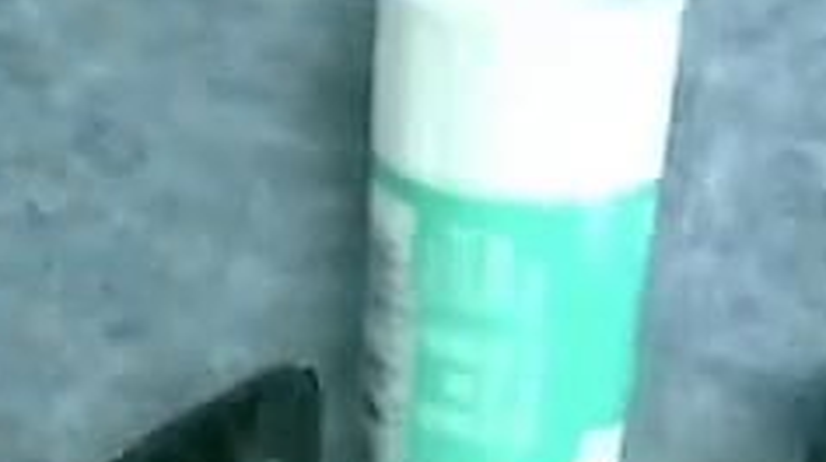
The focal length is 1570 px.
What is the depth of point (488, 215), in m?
0.105
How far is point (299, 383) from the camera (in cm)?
11.9
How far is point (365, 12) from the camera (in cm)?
11.3
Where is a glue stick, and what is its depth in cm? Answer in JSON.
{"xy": [523, 61], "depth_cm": 10.1}
